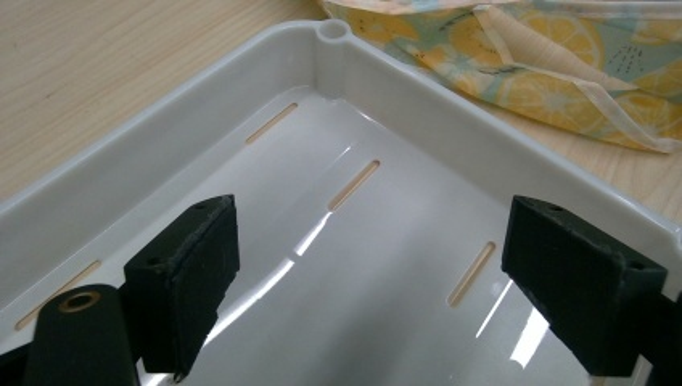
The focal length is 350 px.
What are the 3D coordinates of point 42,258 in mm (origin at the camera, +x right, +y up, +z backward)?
(-118, -26, -137)

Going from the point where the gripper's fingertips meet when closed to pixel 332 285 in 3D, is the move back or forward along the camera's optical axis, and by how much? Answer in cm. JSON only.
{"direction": "forward", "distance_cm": 3.0}

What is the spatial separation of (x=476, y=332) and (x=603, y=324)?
74mm

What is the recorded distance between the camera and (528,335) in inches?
5.32

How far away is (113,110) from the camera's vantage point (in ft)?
0.61

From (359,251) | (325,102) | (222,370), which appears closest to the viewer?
(222,370)

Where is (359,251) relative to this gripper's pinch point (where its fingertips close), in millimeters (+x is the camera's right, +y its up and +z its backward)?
(-2, -18, -37)

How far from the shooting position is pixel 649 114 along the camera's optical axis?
179 millimetres

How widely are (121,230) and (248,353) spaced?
0.257 feet

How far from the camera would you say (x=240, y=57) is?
0.507 ft

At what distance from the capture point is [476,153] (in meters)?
0.15

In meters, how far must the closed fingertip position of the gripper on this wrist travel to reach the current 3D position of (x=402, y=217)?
0.05

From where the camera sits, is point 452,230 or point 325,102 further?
point 325,102

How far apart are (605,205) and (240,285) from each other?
143 millimetres

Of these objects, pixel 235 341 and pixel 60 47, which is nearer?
pixel 235 341

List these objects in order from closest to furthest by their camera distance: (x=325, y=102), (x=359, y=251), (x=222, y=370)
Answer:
(x=222, y=370)
(x=359, y=251)
(x=325, y=102)

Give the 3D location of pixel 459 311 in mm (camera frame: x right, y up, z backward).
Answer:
(47, -47, -139)

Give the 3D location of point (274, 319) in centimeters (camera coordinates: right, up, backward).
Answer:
(-2.6, -4.9, -13.7)

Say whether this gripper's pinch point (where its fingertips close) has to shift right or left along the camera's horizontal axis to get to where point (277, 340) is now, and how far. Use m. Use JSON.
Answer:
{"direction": "left", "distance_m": 0.034}

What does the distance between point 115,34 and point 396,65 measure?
180mm

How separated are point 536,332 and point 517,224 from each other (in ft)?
0.23

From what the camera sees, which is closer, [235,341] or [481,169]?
[235,341]

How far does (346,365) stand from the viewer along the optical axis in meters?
0.13

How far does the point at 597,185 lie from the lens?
0.411 feet

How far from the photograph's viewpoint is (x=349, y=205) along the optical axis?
0.526 ft

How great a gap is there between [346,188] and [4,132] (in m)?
0.18

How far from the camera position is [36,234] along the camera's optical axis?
128 mm
